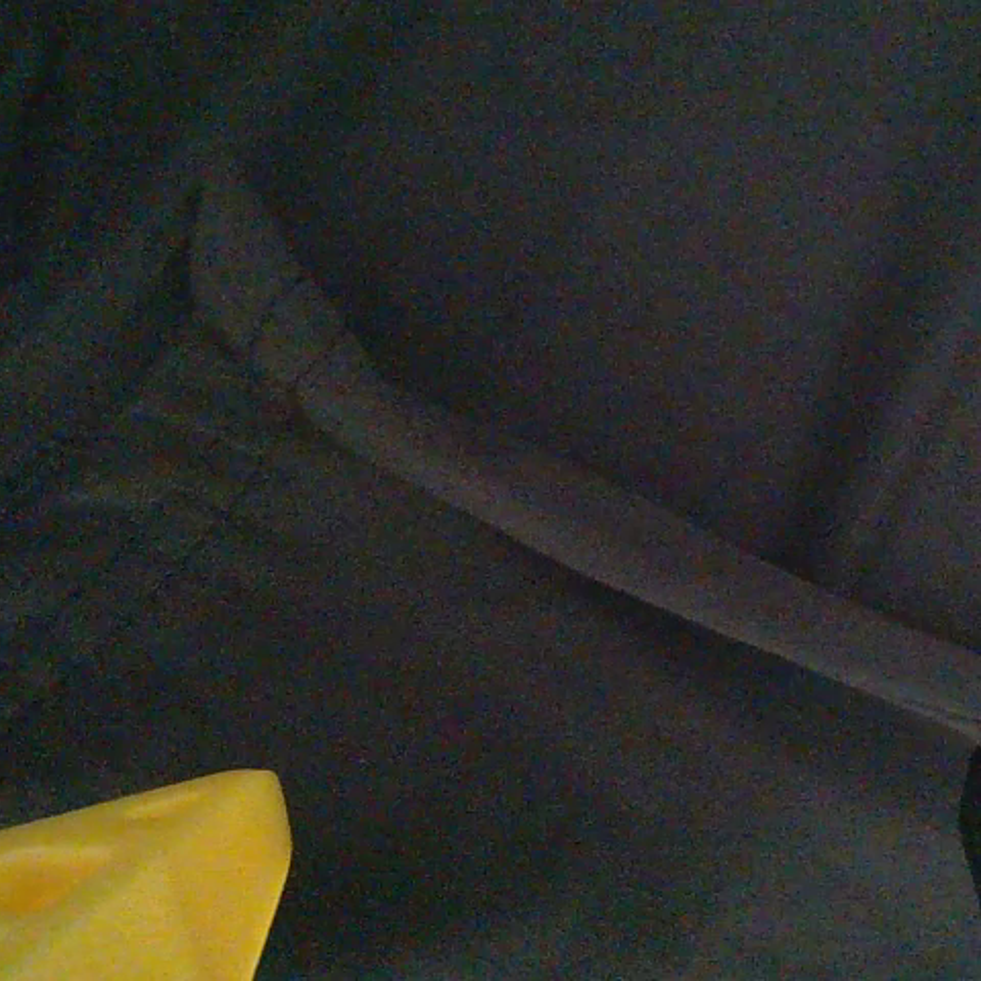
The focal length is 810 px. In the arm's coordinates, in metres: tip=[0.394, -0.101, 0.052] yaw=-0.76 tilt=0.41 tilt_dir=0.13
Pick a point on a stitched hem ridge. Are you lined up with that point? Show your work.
Stitched hem ridge: at (642, 563)
Where the gripper would land: (561, 675)
Error right in the image ≈ 0.013 m
Error up in the image ≈ 0.018 m
Image right, in the arm's axes = (cos(yaw), sin(yaw)) = (cos(-0.76), sin(-0.76)) = (0.725, -0.689)
Image up, in the arm's axes = (-sin(yaw), cos(yaw)) = (0.689, 0.725)
Move = error right * image right + error up * image up = 0.013 * (0.725, -0.689) + 0.018 * (0.689, 0.725) = (0.022, 0.004) m
New position = tip + move = (0.394, -0.101) + (0.022, 0.004) = (0.416, -0.097) m
Distance to move = sqrt(0.022^2 + 0.004^2) = 0.022 m
Lined up (within 0.02 m)? 0.022 >= 0.02, so no
